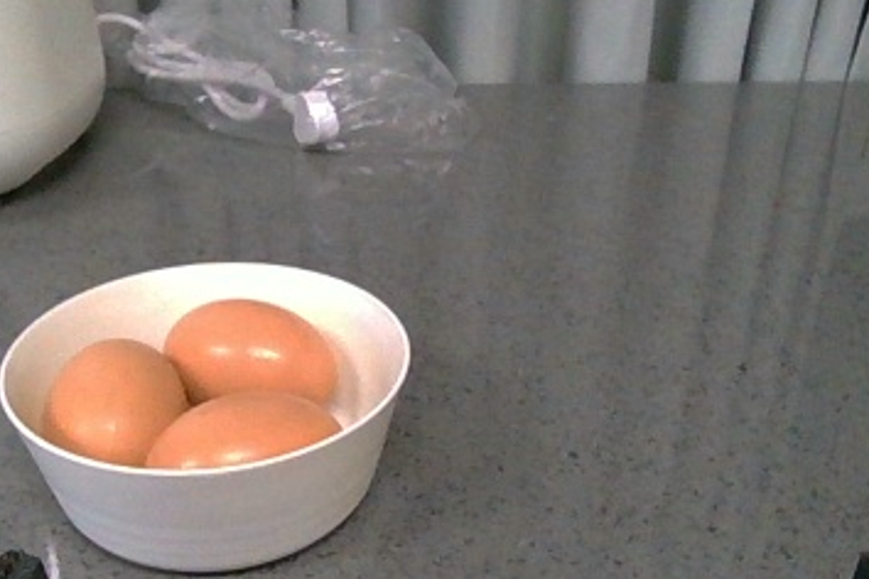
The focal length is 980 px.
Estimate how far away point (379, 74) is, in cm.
57.6
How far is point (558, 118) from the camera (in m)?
0.63
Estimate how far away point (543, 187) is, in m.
0.53
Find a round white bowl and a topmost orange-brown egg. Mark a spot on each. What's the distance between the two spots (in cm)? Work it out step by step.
Round white bowl: at (227, 518), depth ≈ 24.7 cm
Topmost orange-brown egg: at (231, 347), depth ≈ 30.1 cm
Difference across the image ≈ 4.4 cm
Depth difference = 30.1 - 24.7 = 5.4 cm
Distance = √(difference across the image² + depth difference²) = √(4.4² + 5.4²) = 7.0 cm
